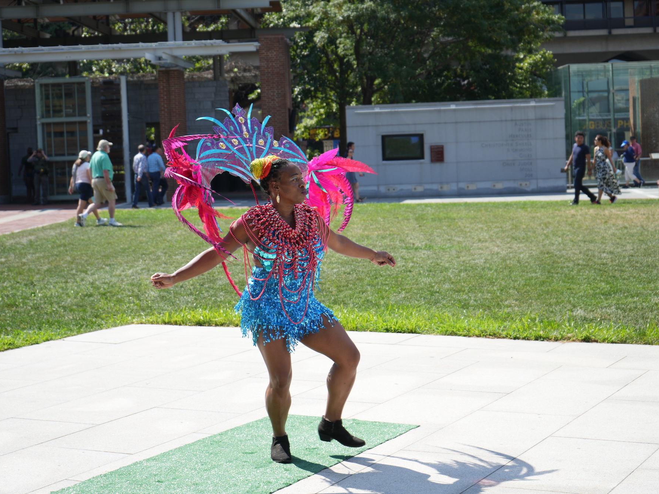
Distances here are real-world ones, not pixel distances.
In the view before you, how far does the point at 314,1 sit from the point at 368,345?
27.1m

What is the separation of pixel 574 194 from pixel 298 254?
19.4 m

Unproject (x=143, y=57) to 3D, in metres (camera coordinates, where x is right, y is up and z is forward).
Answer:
(-5.99, 6.10, 24.91)

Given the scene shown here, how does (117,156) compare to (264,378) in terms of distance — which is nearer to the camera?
(264,378)

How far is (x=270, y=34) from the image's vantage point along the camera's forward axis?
27.5 m

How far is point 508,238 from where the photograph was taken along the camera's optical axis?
13972mm

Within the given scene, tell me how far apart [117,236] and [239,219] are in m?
12.3

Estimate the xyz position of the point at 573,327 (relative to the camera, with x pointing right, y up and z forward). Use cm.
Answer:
(240, -79, 768)

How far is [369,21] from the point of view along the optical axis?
97.4ft

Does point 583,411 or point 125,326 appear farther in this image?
point 125,326

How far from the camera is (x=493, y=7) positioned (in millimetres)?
30616

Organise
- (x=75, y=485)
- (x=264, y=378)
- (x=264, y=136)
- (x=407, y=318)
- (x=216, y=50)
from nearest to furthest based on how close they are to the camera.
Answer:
(x=75, y=485)
(x=264, y=136)
(x=264, y=378)
(x=407, y=318)
(x=216, y=50)

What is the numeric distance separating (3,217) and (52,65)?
23.4 metres

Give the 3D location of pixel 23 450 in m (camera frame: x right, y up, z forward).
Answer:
(-1.79, -1.19, 4.52)

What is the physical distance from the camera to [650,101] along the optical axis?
27.7m

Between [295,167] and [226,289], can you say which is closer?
[295,167]

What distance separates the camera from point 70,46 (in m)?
24.7

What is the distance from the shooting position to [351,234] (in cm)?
1528

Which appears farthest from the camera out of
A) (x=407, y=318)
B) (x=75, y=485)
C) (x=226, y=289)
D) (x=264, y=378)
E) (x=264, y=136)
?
(x=226, y=289)

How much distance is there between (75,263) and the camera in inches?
506

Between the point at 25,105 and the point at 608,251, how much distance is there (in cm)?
2406

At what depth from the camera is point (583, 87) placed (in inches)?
1092

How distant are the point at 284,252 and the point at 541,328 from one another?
14.1 feet
